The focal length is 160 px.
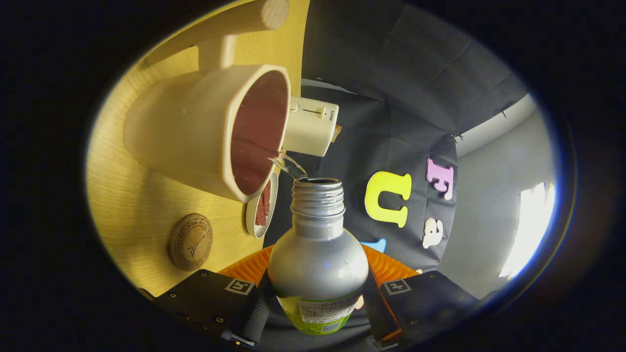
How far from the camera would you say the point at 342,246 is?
0.280ft

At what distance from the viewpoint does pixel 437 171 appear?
2.879 feet

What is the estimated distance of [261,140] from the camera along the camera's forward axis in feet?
0.358

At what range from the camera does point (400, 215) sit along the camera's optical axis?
0.772 metres

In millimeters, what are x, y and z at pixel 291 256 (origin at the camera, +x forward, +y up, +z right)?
(82, -49, -14)

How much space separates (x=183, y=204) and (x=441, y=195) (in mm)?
1237

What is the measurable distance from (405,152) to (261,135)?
943mm

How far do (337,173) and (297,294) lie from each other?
697mm

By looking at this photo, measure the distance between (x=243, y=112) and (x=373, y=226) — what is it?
0.788m

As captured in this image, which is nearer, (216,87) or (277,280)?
(216,87)

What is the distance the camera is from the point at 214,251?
0.622 feet

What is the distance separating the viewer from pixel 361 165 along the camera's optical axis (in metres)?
0.778

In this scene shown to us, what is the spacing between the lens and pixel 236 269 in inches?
3.28

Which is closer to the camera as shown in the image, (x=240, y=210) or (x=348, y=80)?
(x=240, y=210)

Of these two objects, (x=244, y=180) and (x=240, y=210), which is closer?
(x=244, y=180)

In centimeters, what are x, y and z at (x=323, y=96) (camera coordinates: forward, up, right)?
(81.8, 58.0, 3.9)

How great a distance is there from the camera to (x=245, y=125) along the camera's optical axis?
0.343 ft

